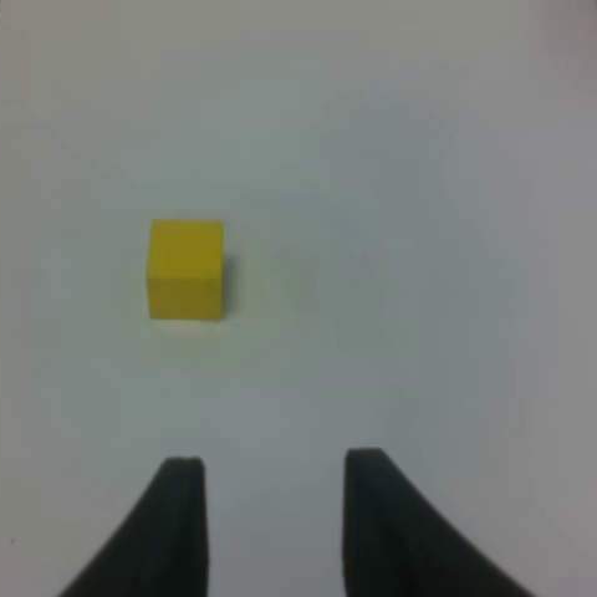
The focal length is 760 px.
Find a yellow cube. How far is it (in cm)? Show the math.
Position in the image: (185, 248)
Endpoints: (183, 319), (186, 221)
Size in pixels = sqrt((186 - 183)^2 + (319 - 221)^2) = 98 px
Actual size: about 5.4 cm
Depth = focal length * actual size / size in pixels = 760 * 5.4 / 98 = 41.9 cm
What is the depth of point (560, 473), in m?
0.38
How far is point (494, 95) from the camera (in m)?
0.55
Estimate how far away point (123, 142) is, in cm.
50.3
